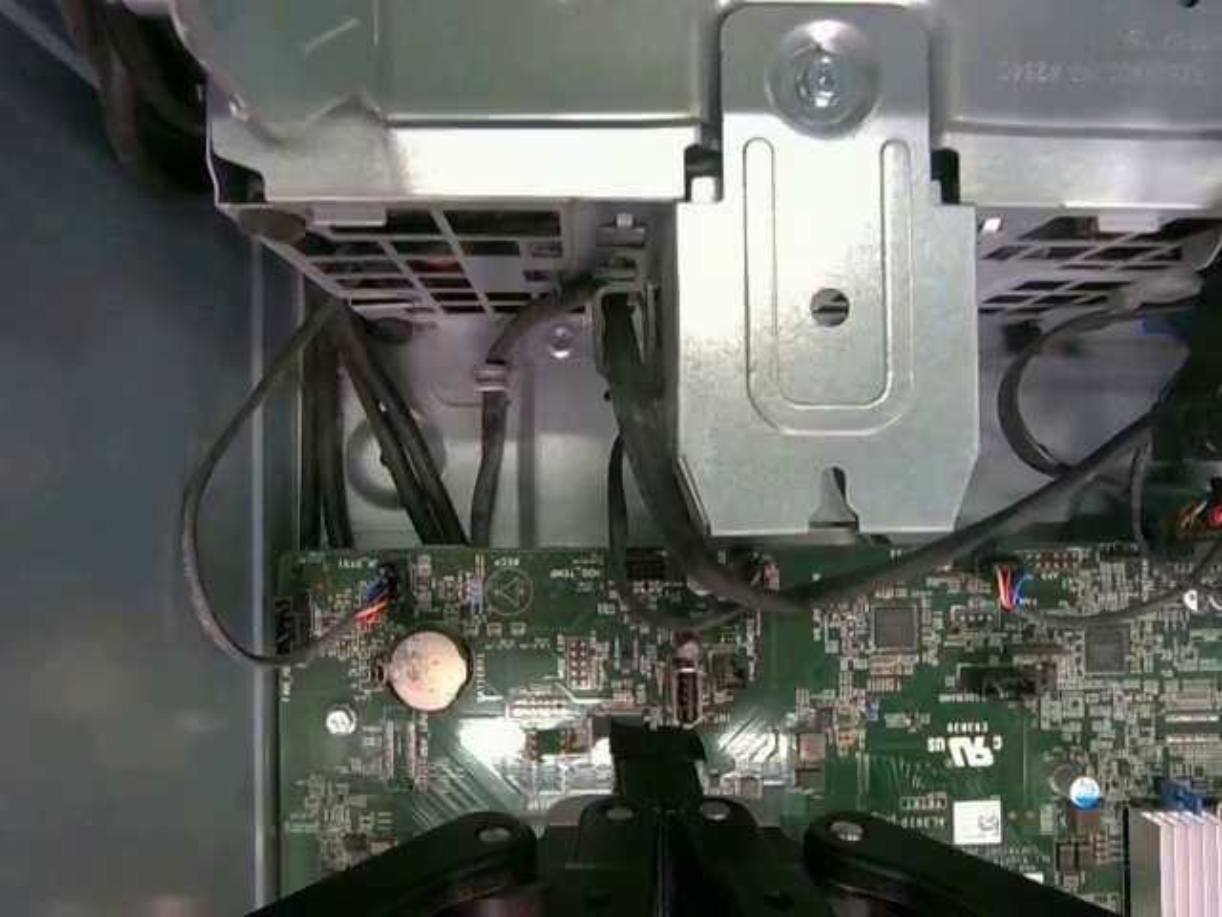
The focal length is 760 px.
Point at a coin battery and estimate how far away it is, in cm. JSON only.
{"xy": [424, 667], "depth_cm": 19.2}
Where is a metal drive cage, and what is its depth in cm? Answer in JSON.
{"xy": [821, 285], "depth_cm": 11.9}
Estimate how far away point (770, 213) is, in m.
0.120
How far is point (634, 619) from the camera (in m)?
0.201
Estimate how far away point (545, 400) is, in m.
0.214
